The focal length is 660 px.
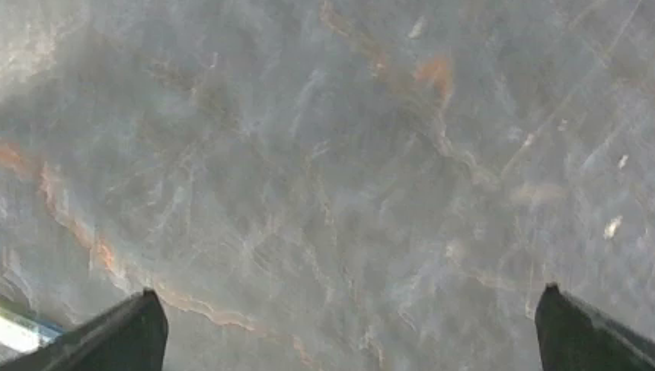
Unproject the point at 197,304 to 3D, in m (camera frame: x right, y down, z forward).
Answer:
(-0.054, 0.050, 0.276)

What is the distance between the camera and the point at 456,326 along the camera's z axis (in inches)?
12.33

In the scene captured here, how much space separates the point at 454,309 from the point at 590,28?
0.454ft

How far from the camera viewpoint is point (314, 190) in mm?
270

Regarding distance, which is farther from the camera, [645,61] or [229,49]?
[645,61]

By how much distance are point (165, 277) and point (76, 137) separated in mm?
65

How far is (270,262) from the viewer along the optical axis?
27.7 cm

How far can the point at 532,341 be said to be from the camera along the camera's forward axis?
0.328m

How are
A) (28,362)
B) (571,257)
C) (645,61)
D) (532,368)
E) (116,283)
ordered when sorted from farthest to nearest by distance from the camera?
(532,368) → (571,257) → (645,61) → (116,283) → (28,362)

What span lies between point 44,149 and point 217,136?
0.061 meters

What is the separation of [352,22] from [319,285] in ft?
0.366

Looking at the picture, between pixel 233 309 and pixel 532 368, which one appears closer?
pixel 233 309

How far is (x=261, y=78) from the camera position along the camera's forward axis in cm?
24.9

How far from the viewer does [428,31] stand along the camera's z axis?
10.15 inches

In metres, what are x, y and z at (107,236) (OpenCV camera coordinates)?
(-0.084, 0.020, 0.256)

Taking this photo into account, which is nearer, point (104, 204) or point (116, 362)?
point (116, 362)

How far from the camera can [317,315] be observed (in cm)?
29.2

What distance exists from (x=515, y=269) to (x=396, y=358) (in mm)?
71

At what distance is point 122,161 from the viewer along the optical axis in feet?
0.814

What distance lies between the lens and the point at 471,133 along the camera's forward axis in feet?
0.911

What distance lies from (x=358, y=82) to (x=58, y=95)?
108 mm

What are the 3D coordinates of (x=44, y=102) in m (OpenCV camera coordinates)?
(-0.097, -0.028, 0.234)

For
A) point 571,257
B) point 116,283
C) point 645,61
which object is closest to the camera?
point 116,283
